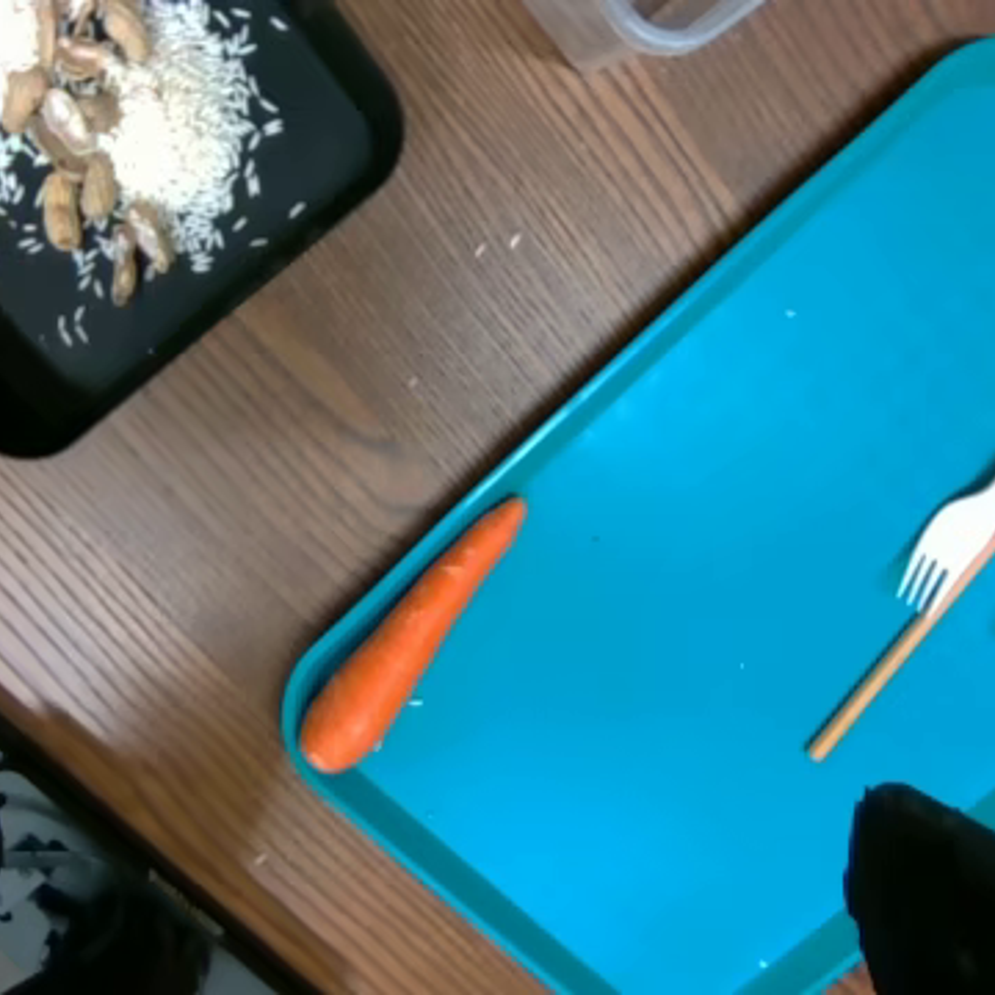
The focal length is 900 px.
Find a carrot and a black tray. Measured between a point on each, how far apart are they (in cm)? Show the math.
Carrot: pixel (352, 714), depth ≈ 35.9 cm
Black tray: pixel (26, 388), depth ≈ 34.1 cm
Offset across the image ≈ 17.8 cm
Depth offset = 35.9 - 34.1 = 1.8 cm
Straight-line distance = √(offset across the image² + depth offset²) = √(17.8² + 1.8²) = 17.9 cm
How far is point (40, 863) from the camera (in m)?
0.371
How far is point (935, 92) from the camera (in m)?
0.333
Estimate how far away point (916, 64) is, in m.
0.335
